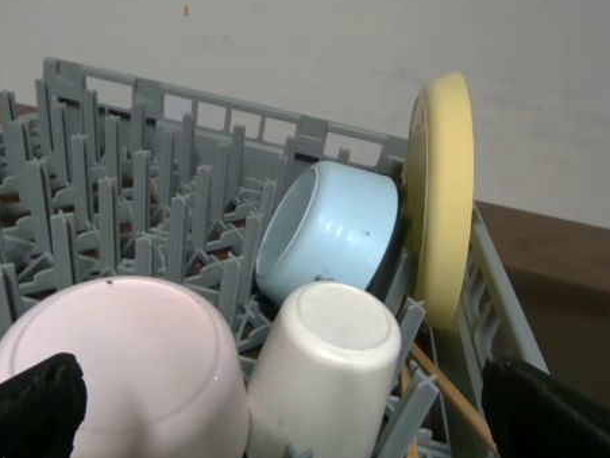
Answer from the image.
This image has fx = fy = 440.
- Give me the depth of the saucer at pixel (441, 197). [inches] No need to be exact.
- 10in.
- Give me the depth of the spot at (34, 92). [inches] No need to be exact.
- 24in.
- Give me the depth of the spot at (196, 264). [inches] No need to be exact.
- 14in.
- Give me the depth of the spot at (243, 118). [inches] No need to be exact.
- 20in.
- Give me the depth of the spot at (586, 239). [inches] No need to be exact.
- 23in.
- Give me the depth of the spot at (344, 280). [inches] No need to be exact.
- 10in.
